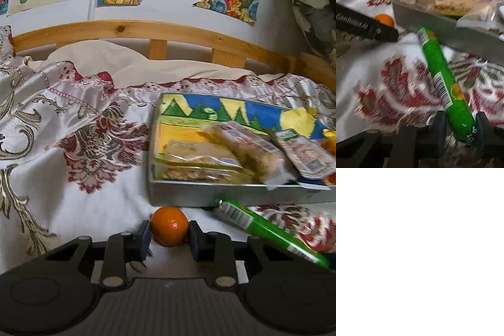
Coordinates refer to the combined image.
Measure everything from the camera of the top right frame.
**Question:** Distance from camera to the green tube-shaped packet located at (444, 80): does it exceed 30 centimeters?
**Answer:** No.

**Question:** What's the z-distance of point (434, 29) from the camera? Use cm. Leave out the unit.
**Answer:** 22.8

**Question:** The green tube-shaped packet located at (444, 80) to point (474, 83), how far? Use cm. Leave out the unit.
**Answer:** 2.7

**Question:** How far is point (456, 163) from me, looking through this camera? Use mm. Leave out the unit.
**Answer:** 145

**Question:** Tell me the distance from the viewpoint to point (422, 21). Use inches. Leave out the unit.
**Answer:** 9.4

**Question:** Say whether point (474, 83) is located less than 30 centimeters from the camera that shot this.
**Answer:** Yes.

